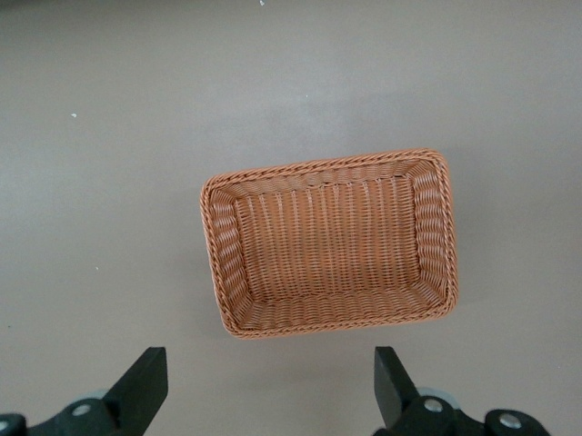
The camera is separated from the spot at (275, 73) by 0.527 m.
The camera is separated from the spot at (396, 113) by 0.529 m.
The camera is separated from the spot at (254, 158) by 0.547 m.
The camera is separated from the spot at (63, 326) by 0.603 m.
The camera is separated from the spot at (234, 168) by 0.551 m.
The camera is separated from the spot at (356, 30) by 0.513 m.
